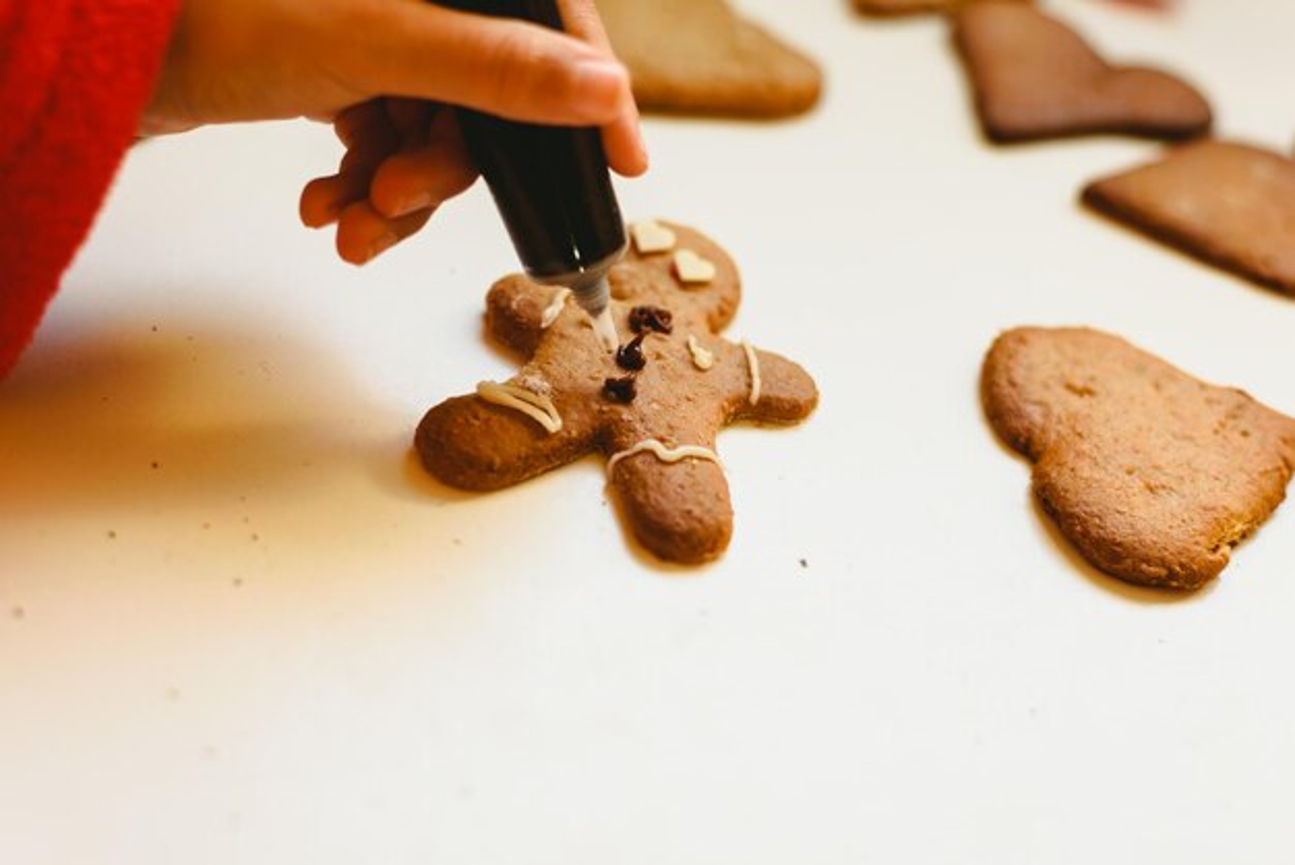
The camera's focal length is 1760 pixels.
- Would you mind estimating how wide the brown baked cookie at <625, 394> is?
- 7.5 centimeters
